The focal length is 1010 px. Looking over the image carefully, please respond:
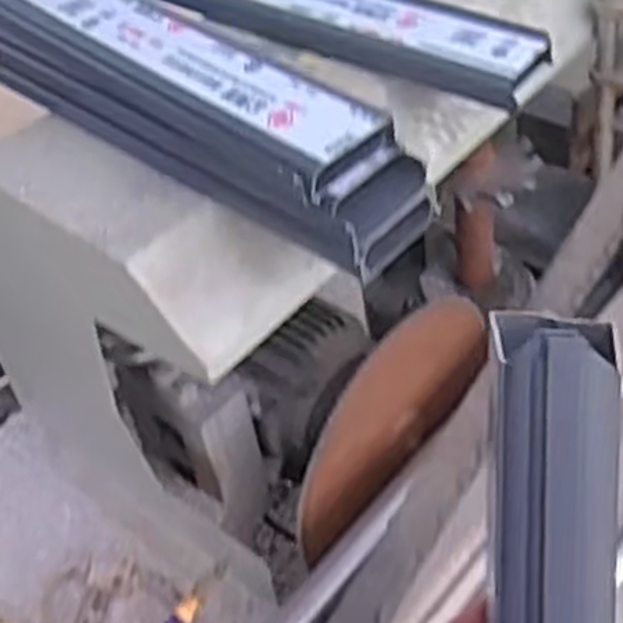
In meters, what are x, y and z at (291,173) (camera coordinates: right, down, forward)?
(-0.012, -0.083, 0.602)

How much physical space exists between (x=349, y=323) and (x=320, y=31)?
1.132 ft

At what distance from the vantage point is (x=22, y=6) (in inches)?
31.58

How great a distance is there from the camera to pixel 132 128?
74.7 cm

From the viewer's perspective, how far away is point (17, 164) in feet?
2.574

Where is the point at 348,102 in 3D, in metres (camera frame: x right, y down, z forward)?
(0.023, -0.133, 0.633)

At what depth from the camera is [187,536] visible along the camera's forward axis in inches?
39.22

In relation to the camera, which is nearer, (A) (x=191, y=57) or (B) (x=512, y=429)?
(B) (x=512, y=429)

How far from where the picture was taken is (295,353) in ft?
3.353

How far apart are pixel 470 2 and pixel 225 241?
36.4cm

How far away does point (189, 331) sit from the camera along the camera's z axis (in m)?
0.698

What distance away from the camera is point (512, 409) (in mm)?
319

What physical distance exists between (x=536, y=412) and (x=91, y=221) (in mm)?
482

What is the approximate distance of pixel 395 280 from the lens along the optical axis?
1314 mm

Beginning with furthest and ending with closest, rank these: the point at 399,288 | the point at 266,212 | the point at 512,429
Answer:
the point at 399,288 → the point at 266,212 → the point at 512,429

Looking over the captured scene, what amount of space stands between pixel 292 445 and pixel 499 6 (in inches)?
19.19

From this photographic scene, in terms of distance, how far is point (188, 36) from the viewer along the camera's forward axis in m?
0.727

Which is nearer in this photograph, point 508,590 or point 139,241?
point 508,590

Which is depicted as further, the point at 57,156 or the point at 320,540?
the point at 320,540

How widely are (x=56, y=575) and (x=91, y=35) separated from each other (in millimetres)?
519

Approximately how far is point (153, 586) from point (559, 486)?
71.0 centimetres

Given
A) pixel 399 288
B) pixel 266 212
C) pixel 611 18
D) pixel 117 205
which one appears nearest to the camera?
pixel 266 212

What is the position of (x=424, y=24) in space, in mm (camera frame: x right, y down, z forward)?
(92, -234, 803)
